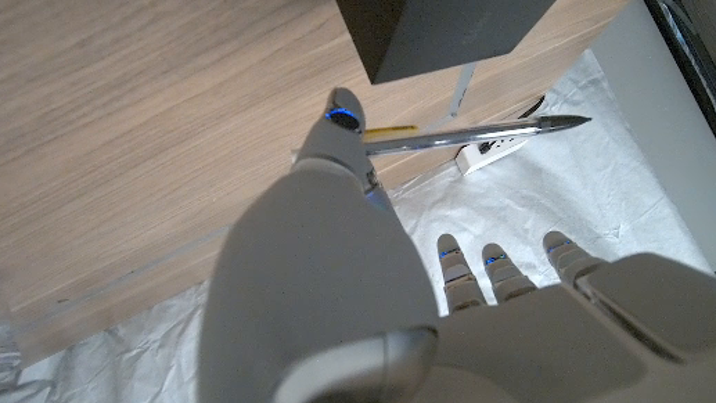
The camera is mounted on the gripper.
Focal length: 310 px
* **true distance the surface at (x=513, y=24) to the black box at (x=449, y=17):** 0.042 metres
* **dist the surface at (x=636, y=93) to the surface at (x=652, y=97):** 0.076 metres
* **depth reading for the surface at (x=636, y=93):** 1.361 metres
